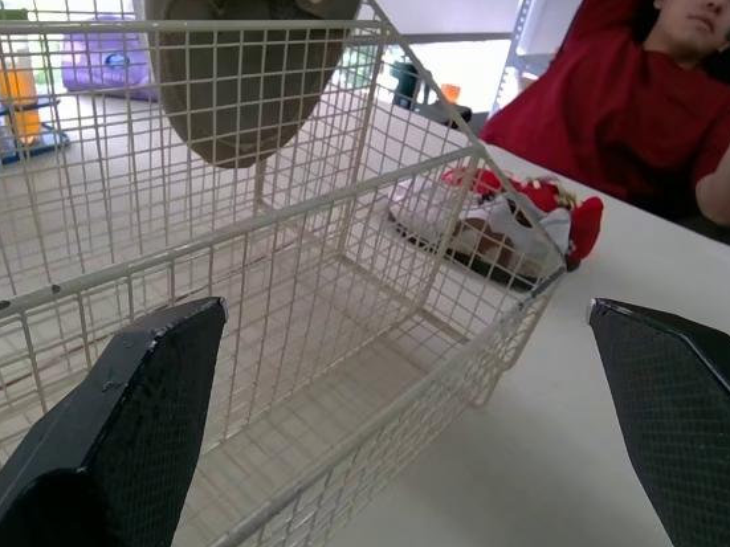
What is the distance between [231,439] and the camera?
0.890 ft

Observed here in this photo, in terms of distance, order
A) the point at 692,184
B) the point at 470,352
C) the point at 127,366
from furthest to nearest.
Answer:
the point at 692,184, the point at 470,352, the point at 127,366

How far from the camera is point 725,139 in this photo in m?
0.942

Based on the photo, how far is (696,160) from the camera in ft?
3.179

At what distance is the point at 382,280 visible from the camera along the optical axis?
0.405m

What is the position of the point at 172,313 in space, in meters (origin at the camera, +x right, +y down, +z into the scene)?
(-0.031, 0.006, 0.085)

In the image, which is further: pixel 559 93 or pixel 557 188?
pixel 559 93

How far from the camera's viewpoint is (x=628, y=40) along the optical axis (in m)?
1.118

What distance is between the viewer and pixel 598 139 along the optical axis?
100.6 centimetres

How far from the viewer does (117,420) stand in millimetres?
60

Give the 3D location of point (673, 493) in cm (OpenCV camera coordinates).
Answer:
(4.5, 3.2, 7.6)

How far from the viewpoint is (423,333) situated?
1.240 feet

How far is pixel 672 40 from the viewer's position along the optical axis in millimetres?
1076

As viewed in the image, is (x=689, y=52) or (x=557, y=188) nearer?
(x=557, y=188)

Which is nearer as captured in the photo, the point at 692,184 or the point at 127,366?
the point at 127,366

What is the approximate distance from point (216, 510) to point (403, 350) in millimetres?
163

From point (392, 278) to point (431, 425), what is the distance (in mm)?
154

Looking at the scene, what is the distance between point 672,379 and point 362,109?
0.264 meters

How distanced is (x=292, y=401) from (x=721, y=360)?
0.254 m

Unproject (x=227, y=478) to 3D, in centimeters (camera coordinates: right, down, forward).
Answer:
(-6.7, 9.9, 25.2)

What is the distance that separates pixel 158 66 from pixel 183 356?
0.214m

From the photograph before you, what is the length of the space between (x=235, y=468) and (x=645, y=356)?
222mm

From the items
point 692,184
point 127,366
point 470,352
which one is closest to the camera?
point 127,366
